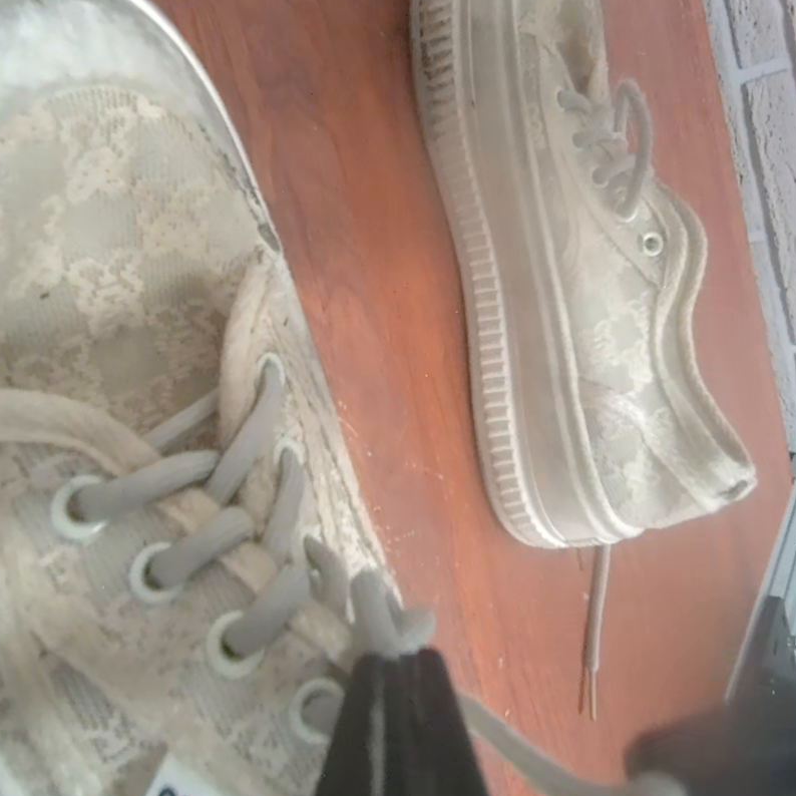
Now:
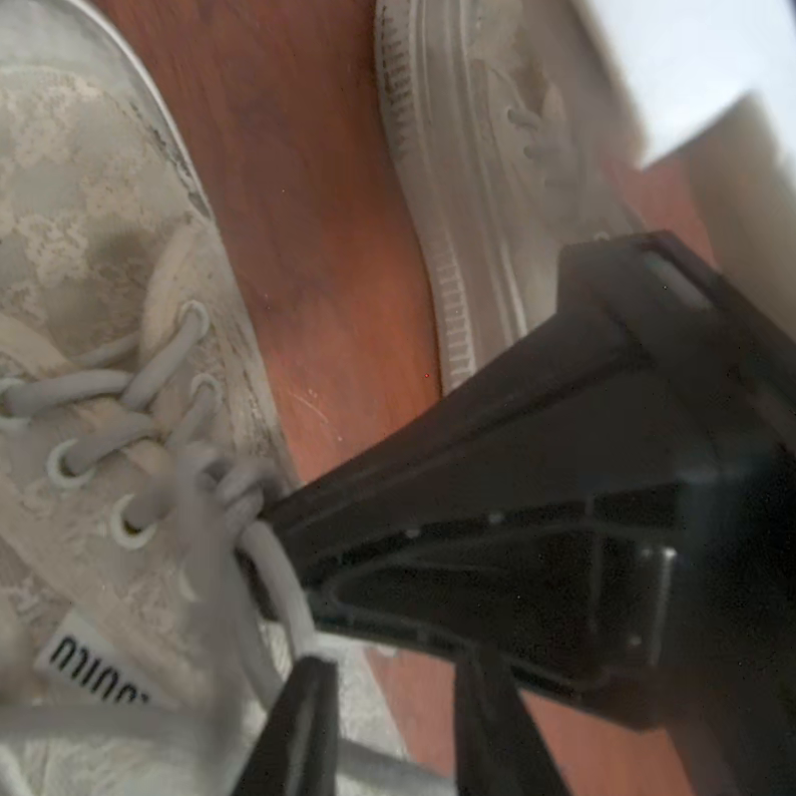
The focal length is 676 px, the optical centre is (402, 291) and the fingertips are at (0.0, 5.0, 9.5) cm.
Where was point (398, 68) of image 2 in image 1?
[438, 38]
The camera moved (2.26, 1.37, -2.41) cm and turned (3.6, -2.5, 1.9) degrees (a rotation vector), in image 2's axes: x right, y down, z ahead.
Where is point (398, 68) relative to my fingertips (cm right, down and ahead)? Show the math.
In image 1: (438, 38)
Lens distortion: small
With the camera's turn undone = (438, 38) rotated by (-3.6, 2.5, -1.9) degrees = (459, 83)
Disparity in x = 459 - 398 = 61 px
Pixels from centre = 459 - 402 = 57 px
Depth = (focal length * move right - pixels from centre * move ahead) / disparity = (676 * 2.26 - 57 * (-2.41)) / 61 = (1527.76 - (-137.37)) / 61 = 1665.13 / 61 = 27.3 cm
Right of the camera: about -0.2 cm
Down from the camera: about -8.5 cm
Offset = (right, down, depth) - fingertips = (-0.2, -8.5, 27.3) - (0.0, 5.0, 9.5) = (-0.2, -13.5, 17.8) cm
Between the fingers? no
